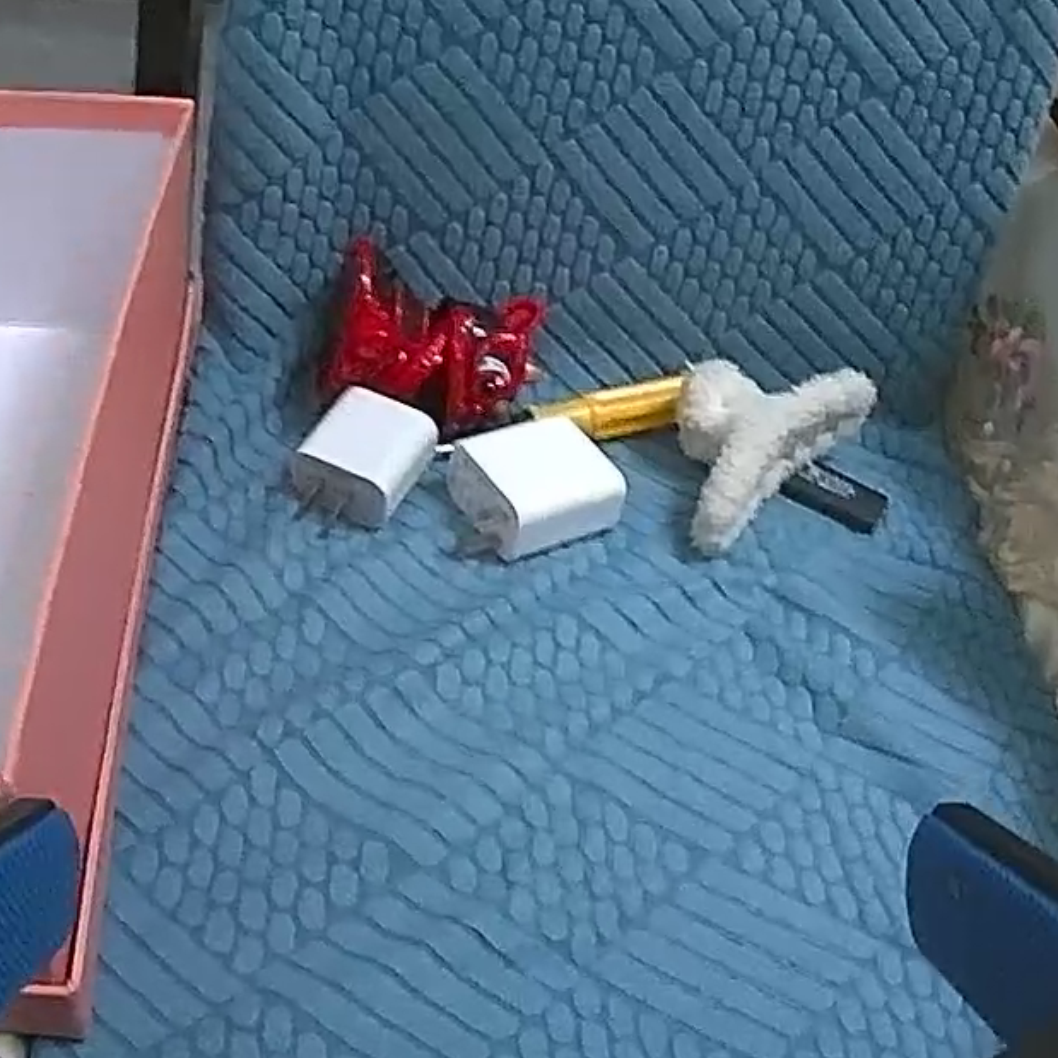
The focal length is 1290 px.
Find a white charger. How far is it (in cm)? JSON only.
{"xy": [534, 482], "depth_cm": 49.3}
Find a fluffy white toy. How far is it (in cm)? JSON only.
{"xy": [752, 436], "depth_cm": 51.7}
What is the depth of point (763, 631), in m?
0.49
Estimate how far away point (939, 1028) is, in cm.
36.5
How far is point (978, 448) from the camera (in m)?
0.58
